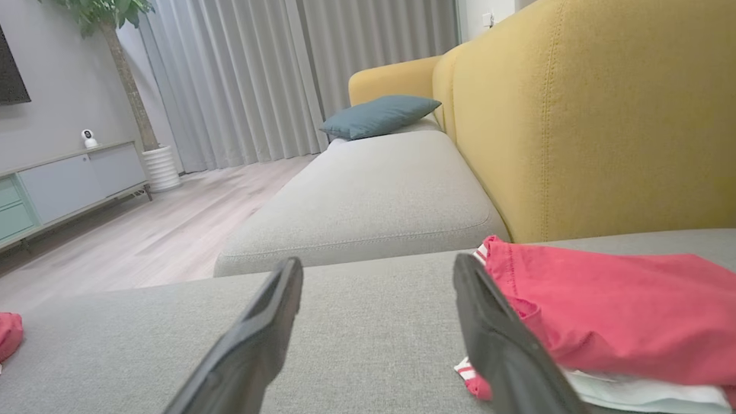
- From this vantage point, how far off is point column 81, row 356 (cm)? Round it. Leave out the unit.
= 37
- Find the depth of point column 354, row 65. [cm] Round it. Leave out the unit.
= 371
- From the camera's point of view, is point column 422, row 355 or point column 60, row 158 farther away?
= point column 60, row 158
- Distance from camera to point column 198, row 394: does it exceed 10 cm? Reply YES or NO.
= NO
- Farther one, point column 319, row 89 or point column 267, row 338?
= point column 319, row 89
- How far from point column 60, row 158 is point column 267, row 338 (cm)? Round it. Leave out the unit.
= 295
